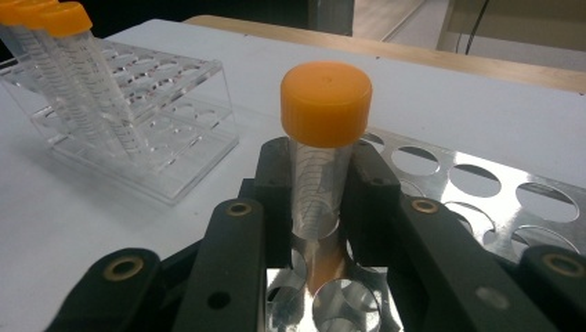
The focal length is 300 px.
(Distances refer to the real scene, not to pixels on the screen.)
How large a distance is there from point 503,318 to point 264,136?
23.3 cm

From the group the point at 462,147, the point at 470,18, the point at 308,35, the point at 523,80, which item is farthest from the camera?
the point at 470,18

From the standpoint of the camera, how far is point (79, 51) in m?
0.160

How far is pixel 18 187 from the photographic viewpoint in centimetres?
23.3

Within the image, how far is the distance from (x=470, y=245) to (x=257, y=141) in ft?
0.697

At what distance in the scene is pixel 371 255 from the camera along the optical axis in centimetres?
8.1

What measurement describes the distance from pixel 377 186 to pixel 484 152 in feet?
0.672

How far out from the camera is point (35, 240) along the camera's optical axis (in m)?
0.196

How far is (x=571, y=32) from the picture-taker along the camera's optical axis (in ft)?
3.596

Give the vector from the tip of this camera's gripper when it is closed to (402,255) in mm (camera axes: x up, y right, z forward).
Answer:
(-15, 18, -39)

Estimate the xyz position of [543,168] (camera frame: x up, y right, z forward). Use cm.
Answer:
(-0.2, 18.4, 21.8)

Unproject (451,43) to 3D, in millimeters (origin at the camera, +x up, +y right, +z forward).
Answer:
(556, 721, 1358)

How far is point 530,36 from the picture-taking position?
3.824ft

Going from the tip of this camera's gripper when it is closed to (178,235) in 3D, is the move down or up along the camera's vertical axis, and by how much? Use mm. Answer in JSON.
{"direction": "down", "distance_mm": 39}

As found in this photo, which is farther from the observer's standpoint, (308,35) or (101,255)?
(308,35)

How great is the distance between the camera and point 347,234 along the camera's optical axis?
0.086 metres

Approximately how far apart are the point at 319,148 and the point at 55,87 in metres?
0.220

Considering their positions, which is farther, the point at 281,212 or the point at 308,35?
the point at 308,35

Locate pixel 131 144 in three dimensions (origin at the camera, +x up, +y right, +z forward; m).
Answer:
(0.015, -0.111, 0.206)

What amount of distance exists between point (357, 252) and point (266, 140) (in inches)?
7.46

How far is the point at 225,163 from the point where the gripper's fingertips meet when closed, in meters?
0.143

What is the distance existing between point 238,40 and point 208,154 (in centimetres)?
24.9

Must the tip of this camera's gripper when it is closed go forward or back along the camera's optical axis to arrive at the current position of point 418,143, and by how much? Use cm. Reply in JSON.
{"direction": "forward", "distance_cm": 12.4}

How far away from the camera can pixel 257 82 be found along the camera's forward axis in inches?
13.25

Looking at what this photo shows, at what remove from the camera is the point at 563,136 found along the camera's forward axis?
0.243 meters

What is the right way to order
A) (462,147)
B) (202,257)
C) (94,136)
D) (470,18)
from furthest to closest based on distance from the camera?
1. (470,18)
2. (462,147)
3. (94,136)
4. (202,257)

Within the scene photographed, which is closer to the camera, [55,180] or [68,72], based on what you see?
[68,72]
